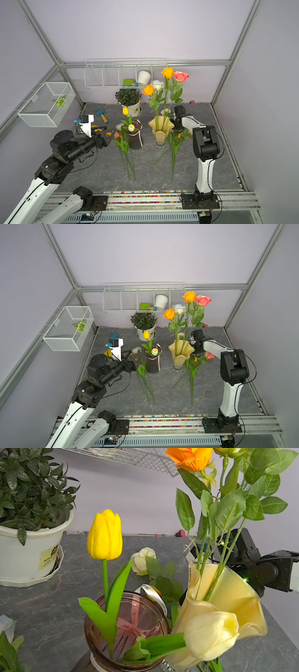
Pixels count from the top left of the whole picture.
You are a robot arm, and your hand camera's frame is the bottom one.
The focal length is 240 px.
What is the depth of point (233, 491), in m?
0.33
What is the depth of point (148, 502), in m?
0.76
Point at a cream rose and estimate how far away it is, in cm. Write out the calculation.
Position in the image: (143, 560)
Edges: (135, 573), (148, 547)
Apparent size = sqrt((148 - 135)**2 + (573 - 547)**2) = 29 px
True size ~ 7.4 cm
Distance = focal length * true size / apparent size = 240 * 7.4 / 29 = 61.2 cm
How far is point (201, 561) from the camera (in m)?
0.39
